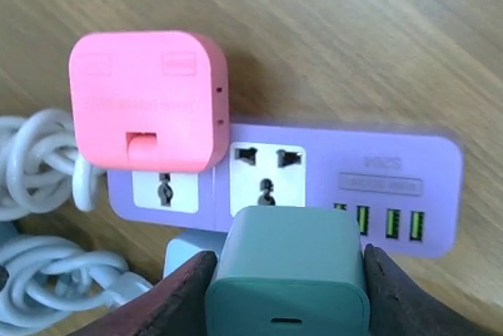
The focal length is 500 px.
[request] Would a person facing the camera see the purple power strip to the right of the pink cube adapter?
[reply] No.
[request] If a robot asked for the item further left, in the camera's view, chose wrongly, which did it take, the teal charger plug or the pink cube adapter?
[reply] The teal charger plug.
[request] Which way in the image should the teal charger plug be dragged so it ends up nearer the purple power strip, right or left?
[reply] Right.
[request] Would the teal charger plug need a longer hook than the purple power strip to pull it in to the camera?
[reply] No.
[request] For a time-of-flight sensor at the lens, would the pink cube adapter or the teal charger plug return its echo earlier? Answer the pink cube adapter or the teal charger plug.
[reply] The teal charger plug.
